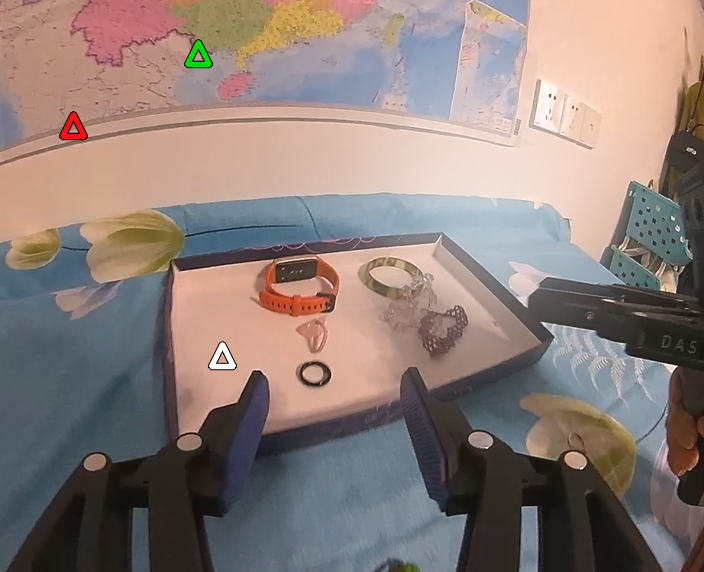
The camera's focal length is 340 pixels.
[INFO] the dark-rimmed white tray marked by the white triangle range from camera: 231 millimeters
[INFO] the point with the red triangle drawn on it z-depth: 228 millimeters
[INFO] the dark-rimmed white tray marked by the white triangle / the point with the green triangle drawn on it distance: 292 millimeters
